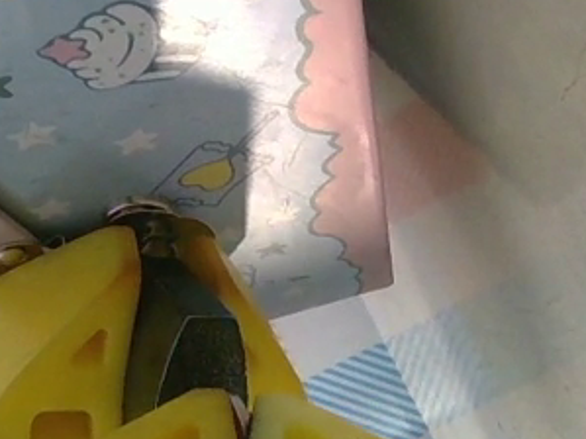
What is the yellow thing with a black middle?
It looks like part of a robot gripper.
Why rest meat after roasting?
To keep it juicy
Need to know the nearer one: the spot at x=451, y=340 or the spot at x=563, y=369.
spot at x=563, y=369
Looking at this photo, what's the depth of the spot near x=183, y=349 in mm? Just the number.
109
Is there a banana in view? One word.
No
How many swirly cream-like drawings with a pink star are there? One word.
One
